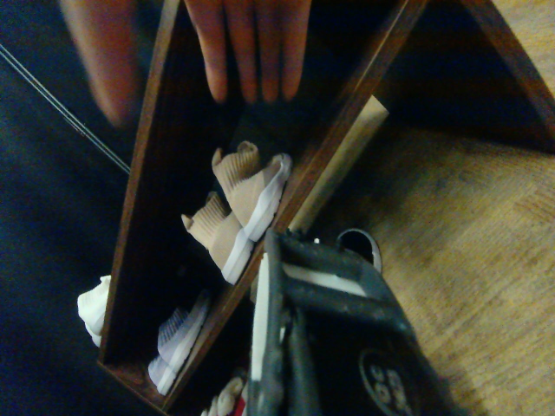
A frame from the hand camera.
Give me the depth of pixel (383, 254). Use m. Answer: Approx. 0.256 m
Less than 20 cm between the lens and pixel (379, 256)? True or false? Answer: False
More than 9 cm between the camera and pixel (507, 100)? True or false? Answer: True
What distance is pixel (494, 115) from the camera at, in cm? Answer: Approx. 18.1 cm
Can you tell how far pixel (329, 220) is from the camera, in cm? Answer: Approx. 39.3 cm
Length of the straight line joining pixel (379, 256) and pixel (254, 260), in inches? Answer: Approx. 5.4 in
